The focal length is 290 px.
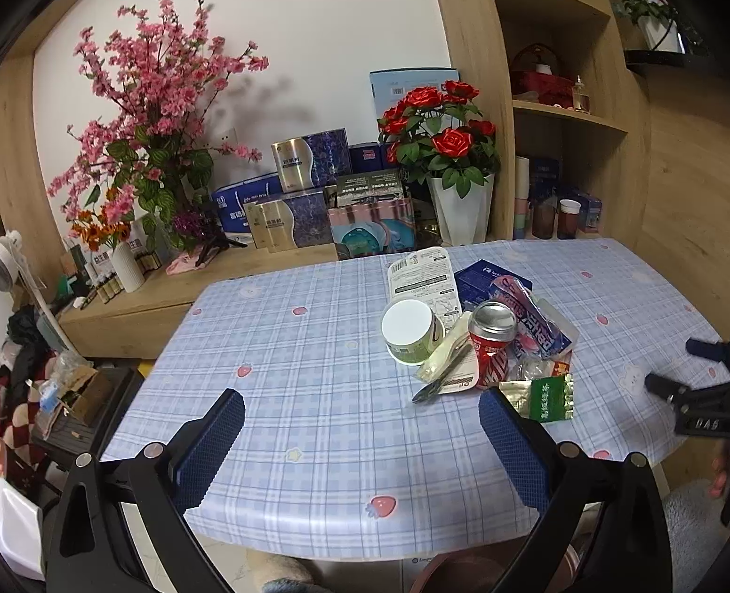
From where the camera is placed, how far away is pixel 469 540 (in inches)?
7.57

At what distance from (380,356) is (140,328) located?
927 millimetres

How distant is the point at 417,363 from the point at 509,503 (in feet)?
0.726

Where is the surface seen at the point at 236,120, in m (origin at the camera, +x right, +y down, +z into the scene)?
(-0.444, -0.625, 0.810)

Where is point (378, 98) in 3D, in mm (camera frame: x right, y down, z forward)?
(44, -593, 721)

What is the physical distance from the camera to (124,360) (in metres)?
0.958

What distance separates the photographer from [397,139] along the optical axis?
23.80 inches

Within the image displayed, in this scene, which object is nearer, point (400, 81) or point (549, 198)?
point (400, 81)

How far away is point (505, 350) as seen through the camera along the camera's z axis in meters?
0.342

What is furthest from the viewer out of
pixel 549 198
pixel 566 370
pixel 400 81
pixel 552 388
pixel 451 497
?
pixel 549 198

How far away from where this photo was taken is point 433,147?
545mm

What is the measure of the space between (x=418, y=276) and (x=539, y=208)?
1.764 ft

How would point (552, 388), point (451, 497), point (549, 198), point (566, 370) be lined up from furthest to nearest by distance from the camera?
point (549, 198)
point (566, 370)
point (552, 388)
point (451, 497)

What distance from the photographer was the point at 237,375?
0.411 meters

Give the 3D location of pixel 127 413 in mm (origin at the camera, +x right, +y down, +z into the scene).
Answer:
(-414, 200, 348)

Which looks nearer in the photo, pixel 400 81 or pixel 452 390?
pixel 452 390

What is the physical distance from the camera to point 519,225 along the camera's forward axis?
67.8 cm

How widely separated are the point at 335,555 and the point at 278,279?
570mm

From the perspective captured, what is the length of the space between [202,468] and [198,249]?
3.465 ft

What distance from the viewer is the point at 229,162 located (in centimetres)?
89.8

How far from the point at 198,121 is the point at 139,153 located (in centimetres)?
25.4

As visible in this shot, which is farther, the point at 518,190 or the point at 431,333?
the point at 518,190

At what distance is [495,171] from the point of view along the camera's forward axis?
61.4cm
